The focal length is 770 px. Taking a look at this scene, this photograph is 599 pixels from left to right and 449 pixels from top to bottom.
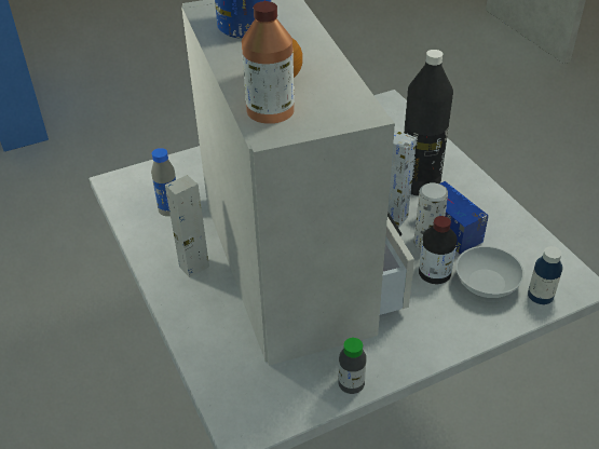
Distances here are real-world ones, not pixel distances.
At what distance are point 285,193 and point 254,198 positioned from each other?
4.3cm

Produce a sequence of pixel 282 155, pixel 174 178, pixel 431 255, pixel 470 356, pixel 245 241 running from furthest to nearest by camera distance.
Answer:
pixel 174 178, pixel 431 255, pixel 470 356, pixel 245 241, pixel 282 155

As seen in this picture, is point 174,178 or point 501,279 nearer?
point 501,279

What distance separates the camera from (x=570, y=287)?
1.410 m

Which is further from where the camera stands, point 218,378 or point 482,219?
point 482,219

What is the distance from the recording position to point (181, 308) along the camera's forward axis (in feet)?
4.562

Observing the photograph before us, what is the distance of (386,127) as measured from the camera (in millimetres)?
1038

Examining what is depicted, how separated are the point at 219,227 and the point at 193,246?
91 mm

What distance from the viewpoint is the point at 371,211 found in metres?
1.131

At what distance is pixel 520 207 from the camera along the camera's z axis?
1580 mm

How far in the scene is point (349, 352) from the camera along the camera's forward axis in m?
1.186

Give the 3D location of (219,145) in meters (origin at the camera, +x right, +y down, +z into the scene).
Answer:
(-0.128, -0.128, 1.242)

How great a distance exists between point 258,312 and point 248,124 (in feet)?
1.130

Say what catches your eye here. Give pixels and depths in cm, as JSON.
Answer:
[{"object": "bottle", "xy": [268, 67], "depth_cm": 98.4}, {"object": "box", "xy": [188, 225], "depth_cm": 137.0}]

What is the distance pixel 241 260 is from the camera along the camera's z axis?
4.271 feet

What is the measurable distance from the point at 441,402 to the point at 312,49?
133.1 cm

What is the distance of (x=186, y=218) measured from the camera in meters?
1.358

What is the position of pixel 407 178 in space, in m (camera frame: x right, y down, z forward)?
(0.207, -0.088, 1.473)
